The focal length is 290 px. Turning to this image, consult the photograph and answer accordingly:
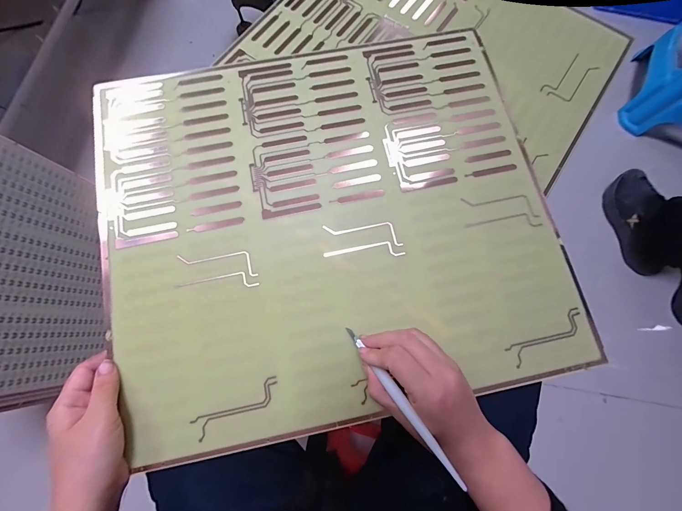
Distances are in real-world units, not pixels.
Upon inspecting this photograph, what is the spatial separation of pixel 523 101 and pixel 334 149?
247 millimetres

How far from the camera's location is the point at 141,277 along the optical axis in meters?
0.310

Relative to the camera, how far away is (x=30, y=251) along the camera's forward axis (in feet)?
1.666

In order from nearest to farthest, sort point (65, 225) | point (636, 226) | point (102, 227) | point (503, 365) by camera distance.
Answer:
point (503, 365), point (102, 227), point (65, 225), point (636, 226)

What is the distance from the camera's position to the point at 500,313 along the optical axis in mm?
303

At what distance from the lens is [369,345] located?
0.275m

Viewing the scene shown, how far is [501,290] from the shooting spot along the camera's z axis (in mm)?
308

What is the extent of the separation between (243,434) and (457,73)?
0.474 m

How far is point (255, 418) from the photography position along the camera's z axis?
0.933ft

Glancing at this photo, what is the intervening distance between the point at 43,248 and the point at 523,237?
75.8 cm

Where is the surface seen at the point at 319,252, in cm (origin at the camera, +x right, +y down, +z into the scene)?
(-2.3, -0.3, 31.9)

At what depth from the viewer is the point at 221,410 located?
28.7 centimetres

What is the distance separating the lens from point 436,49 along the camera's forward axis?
1.233 feet

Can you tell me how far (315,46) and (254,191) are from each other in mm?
220

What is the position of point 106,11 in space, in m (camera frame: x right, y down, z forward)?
(-0.754, -0.787, 0.947)

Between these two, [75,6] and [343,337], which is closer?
[343,337]

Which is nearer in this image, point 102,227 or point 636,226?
point 102,227

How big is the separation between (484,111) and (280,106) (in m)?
0.247

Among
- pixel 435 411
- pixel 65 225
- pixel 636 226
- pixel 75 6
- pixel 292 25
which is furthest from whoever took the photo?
pixel 75 6

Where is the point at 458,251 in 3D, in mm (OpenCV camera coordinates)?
(127, -5, 318)

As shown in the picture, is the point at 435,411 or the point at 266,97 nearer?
the point at 435,411

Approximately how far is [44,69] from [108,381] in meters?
1.047

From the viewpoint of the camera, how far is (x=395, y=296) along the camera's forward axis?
0.306 m
